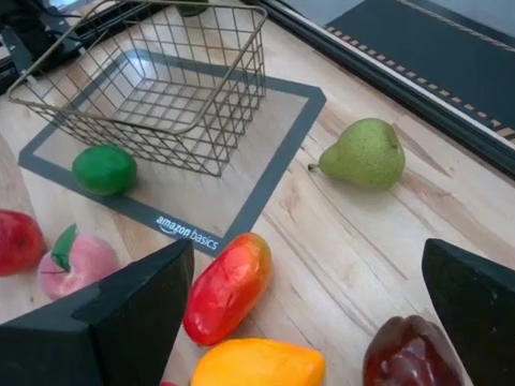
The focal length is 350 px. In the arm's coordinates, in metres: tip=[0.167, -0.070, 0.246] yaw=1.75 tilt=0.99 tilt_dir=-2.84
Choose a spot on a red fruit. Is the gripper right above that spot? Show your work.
Red fruit: at (0, 241)
Where the gripper would land: (340, 378)
Gap right in the image ~ -0.353 m
Gap up in the image ~ 0.131 m
Image right, in the arm's axes = (cos(yaw), sin(yaw)) = (cos(1.75), sin(1.75)) = (-0.178, 0.984)
Image up, in the arm's axes = (-sin(yaw), cos(yaw)) = (-0.984, -0.178)
Move = gap right * image right + gap up * image up = -0.353 * (-0.178, 0.984) + 0.131 * (-0.984, -0.178) = (-0.066, -0.371) m
New position = tip + move = (0.167, -0.070) + (-0.066, -0.371) = (0.101, -0.441) m
Length of the move = sqrt((-0.066)**2 + (-0.371)**2) = 0.377 m
Lined up (within 0.02 m)? 0.377 >= 0.02, so no
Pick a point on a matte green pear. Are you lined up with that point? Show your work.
Matte green pear: at (363, 160)
Where the gripper would land: (340, 378)
Gap right in the image ~ 0.046 m
Gap up in the image ~ 0.197 m
Image right, in the arm's axes = (cos(yaw), sin(yaw)) = (cos(1.75), sin(1.75)) = (-0.178, 0.984)
Image up, in the arm's axes = (-sin(yaw), cos(yaw)) = (-0.984, -0.178)
Move = gap right * image right + gap up * image up = 0.046 * (-0.178, 0.984) + 0.197 * (-0.984, -0.178) = (-0.202, 0.010) m
New position = tip + move = (0.167, -0.070) + (-0.202, 0.010) = (-0.035, -0.060) m
Length of the move = sqrt((-0.202)**2 + 0.010**2) = 0.202 m
Lined up (within 0.02 m)? 0.202 >= 0.02, so no
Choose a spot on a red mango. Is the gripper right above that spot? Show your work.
Red mango: at (229, 287)
Where the gripper would land: (340, 378)
Gap right in the image ~ -0.092 m
Gap up in the image ~ 0.069 m
Image right, in the arm's axes = (cos(yaw), sin(yaw)) = (cos(1.75), sin(1.75)) = (-0.178, 0.984)
Image up, in the arm's axes = (-sin(yaw), cos(yaw)) = (-0.984, -0.178)
Move = gap right * image right + gap up * image up = -0.092 * (-0.178, 0.984) + 0.069 * (-0.984, -0.178) = (-0.052, -0.103) m
New position = tip + move = (0.167, -0.070) + (-0.052, -0.103) = (0.115, -0.173) m
Length of the move = sqrt((-0.052)**2 + (-0.103)**2) = 0.115 m
Lined up (within 0.02 m)? 0.115 >= 0.02, so no
